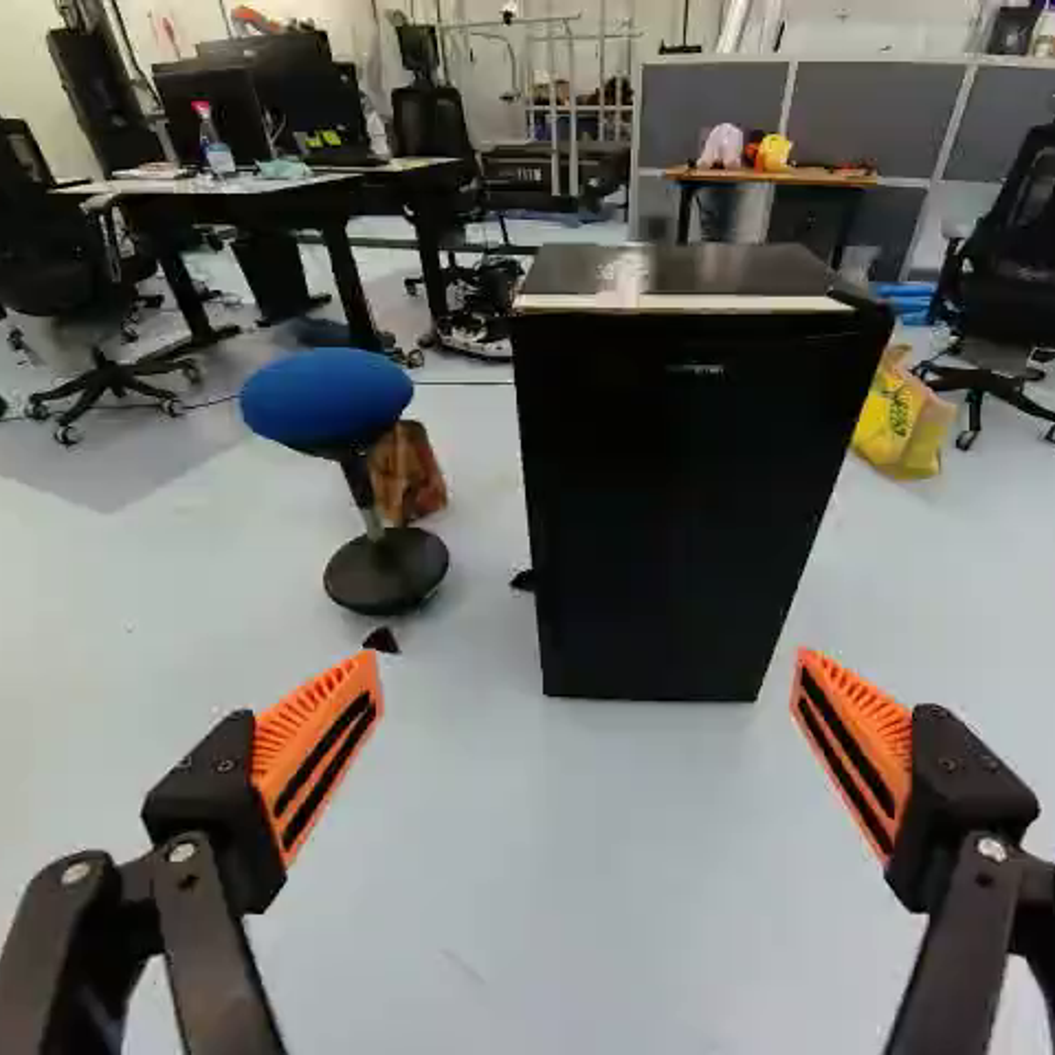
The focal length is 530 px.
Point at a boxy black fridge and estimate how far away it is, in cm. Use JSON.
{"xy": [693, 484], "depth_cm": 75.7}
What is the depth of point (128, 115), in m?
3.43
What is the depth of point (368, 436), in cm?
99.4
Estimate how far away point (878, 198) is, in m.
2.85
